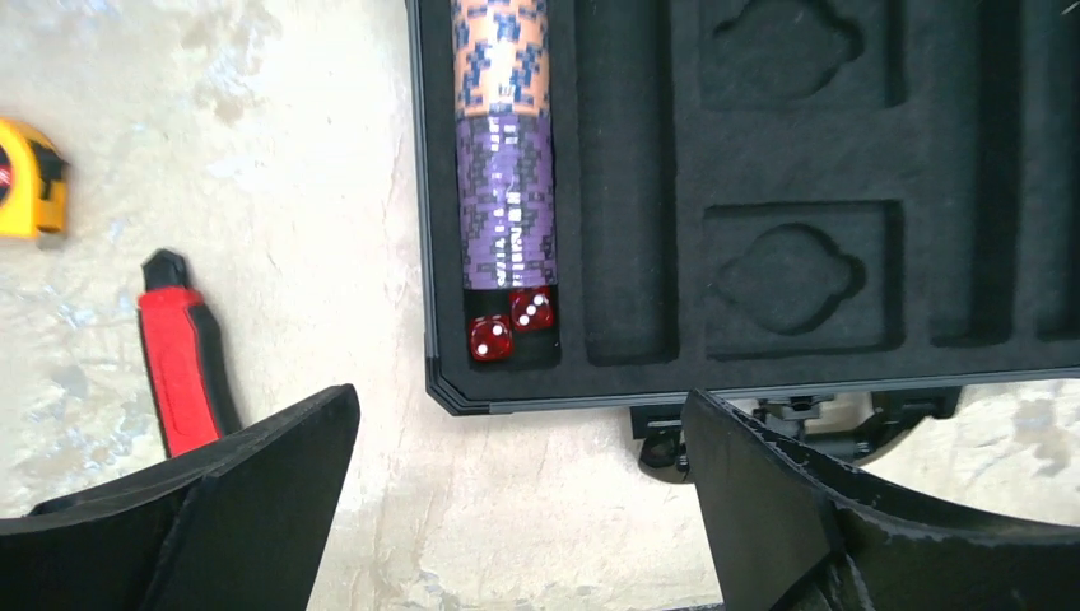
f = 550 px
Prompt: depth from camera for the red die at (489, 327)
Roughly is fine.
Response: 24 cm

Prompt: Please report the distance between the lens and the red-handled knife at (177, 323). Roughly is fine.
Response: 26 cm

Prompt: I'd like to know the width of the red die at (489, 327). Roughly is fine.
Response: 2 cm

Prompt: Let me know the depth of the black case at (819, 153). Roughly is fine.
Response: 24 cm

